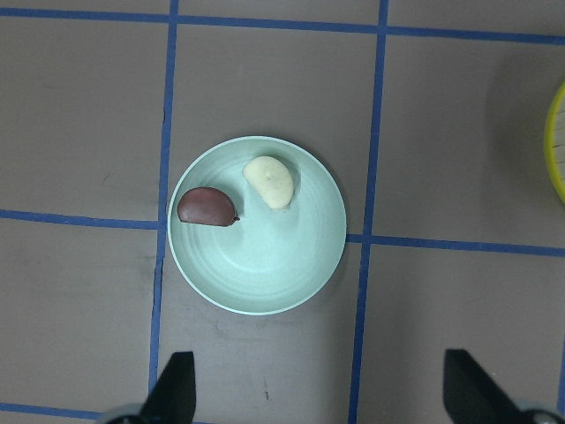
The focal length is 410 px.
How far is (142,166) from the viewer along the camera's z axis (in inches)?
19.13

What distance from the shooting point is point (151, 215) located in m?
0.488

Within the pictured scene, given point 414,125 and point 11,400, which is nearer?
point 414,125

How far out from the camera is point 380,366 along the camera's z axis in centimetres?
48.3

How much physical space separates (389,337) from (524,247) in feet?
0.615

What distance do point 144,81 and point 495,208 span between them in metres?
0.435

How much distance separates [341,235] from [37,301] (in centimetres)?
37.7

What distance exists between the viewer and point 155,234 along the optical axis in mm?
488

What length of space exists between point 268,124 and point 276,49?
0.288 ft

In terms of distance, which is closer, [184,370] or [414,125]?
[184,370]

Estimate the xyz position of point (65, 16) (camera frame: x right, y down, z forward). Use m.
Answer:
(-0.262, -0.232, 0.483)

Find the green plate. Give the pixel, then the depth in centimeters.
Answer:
(266, 274), 48.0 centimeters

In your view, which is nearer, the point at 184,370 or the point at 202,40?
the point at 184,370

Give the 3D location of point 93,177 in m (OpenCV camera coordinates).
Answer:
(-0.231, -0.040, 0.489)

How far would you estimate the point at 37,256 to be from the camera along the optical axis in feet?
1.625

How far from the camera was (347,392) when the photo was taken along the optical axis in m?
0.485

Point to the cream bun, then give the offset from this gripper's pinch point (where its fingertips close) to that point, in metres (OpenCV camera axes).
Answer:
(269, 182), offset (-0.030, -0.090, 0.282)

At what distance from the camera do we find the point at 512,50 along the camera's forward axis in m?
0.462

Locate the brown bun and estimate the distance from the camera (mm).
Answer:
(207, 207), 446 mm

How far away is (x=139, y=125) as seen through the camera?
48.4 cm
